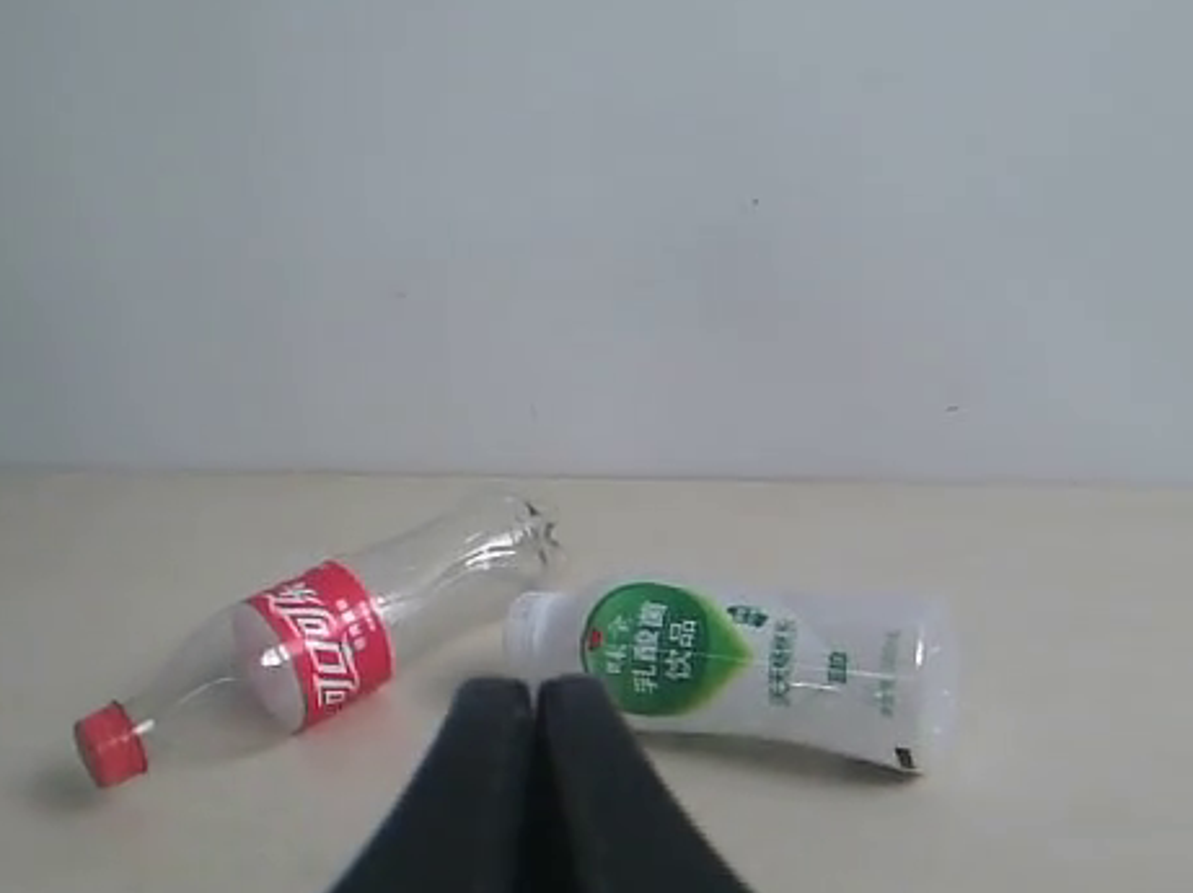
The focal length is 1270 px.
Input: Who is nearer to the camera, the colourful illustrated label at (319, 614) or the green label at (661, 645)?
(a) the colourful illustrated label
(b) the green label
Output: (b)
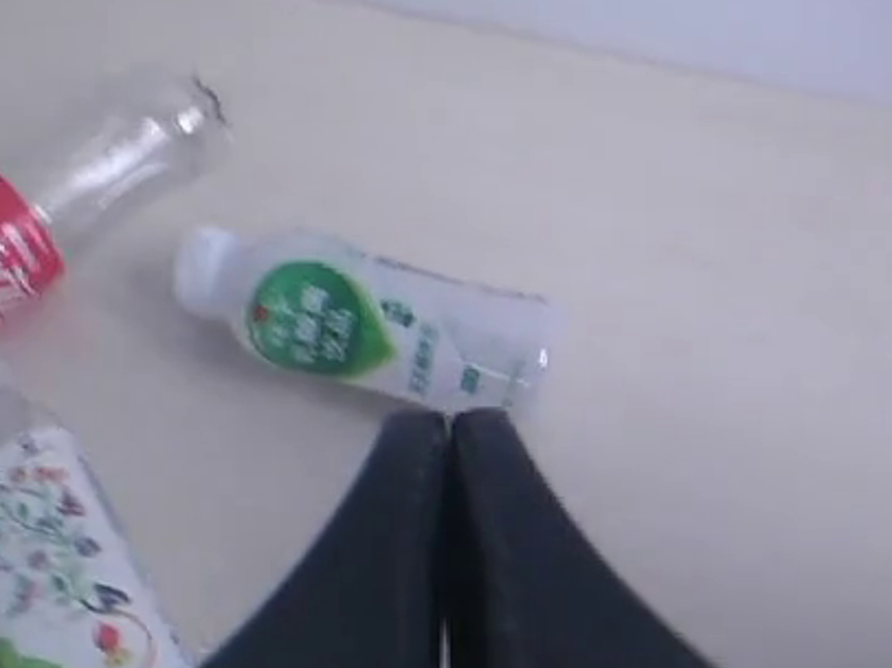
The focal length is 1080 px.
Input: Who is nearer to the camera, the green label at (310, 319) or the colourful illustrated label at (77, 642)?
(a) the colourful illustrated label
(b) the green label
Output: (a)
